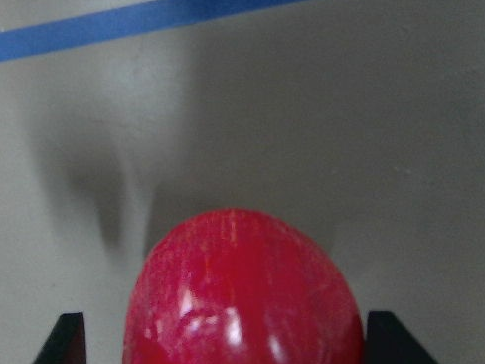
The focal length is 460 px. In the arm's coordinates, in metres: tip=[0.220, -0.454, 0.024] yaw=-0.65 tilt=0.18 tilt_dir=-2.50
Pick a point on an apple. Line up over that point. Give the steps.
Apple: at (243, 299)
Where the gripper would land: (226, 278)
Gap right in the image: about 0.005 m
Gap up in the image: about 0.024 m, ignoring height (the point only appears below the landing spot because of the viewpoint)
Image right, in the arm's axes = (cos(yaw), sin(yaw)) = (cos(-0.65), sin(-0.65)) = (0.796, -0.605)
Image up, in the arm's axes = (-sin(yaw), cos(yaw)) = (0.605, 0.796)
Move = gap right * image right + gap up * image up = 0.005 * (0.796, -0.605) + 0.024 * (0.605, 0.796) = (0.018, 0.016) m
Target = tip + move = (0.220, -0.454) + (0.018, 0.016) = (0.238, -0.438) m
Length of the move = sqrt(0.018^2 + 0.016^2) = 0.024 m
Already lined up (within 0.02 m)? 0.024 >= 0.02, so no
